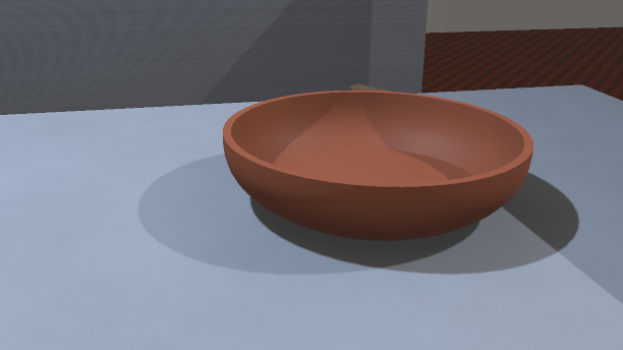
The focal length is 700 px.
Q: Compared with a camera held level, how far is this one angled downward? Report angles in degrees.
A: 22°.
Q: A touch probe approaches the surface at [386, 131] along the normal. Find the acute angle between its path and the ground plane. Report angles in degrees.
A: 38°.
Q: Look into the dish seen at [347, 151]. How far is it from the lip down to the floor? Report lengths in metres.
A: 0.028 meters.
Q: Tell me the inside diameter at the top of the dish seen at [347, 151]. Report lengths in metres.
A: 0.132 meters.
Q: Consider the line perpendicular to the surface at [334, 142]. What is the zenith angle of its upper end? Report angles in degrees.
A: 40°.
